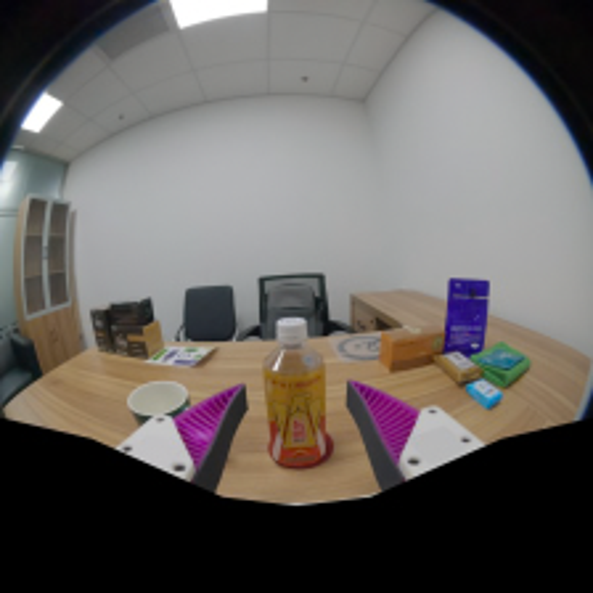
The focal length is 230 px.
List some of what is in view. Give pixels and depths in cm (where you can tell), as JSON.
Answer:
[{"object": "table", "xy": [93, 398]}, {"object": "teal-green box", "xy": [501, 364]}, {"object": "whitish plate", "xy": [160, 401], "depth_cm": 25.7}, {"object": "bottle", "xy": [295, 403], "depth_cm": 20.9}, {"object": "purple box", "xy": [467, 316], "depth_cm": 45.4}]

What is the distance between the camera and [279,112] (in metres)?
1.535

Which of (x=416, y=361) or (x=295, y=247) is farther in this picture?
(x=295, y=247)

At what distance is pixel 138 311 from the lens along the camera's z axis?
0.521 metres

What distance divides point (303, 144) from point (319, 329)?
146.7cm

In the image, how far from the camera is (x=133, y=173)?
4.806 ft

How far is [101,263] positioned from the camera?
1.549 meters

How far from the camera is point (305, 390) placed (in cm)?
20.8

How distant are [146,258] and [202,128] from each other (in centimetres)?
123.0

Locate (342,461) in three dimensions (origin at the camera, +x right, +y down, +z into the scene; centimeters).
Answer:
(5.7, 21.0, 23.1)

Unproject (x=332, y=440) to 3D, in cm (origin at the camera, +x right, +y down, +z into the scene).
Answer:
(4.7, 20.1, 27.1)

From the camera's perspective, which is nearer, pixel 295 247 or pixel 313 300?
pixel 313 300

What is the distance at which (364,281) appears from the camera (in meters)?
1.810

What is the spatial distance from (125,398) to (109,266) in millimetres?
1901

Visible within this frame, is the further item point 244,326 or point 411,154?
point 244,326

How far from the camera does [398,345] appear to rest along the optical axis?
0.450 meters

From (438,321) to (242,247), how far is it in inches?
55.30

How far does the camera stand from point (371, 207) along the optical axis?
5.691ft
